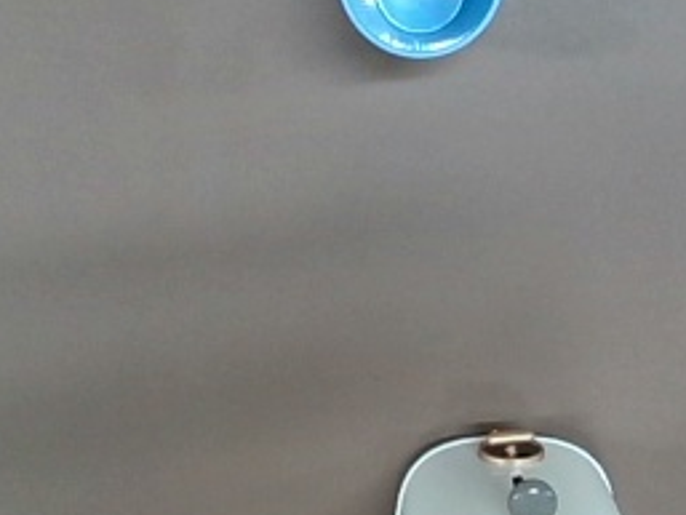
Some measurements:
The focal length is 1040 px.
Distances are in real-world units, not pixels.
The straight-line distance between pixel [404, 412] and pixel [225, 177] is seven inches.
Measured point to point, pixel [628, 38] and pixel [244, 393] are thirteen inches apart.
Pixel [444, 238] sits twenty-five inches from the camera.
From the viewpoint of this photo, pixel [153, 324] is twenty-six inches away.
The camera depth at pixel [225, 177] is twenty-five inches.
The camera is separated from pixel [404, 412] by twenty-six inches.
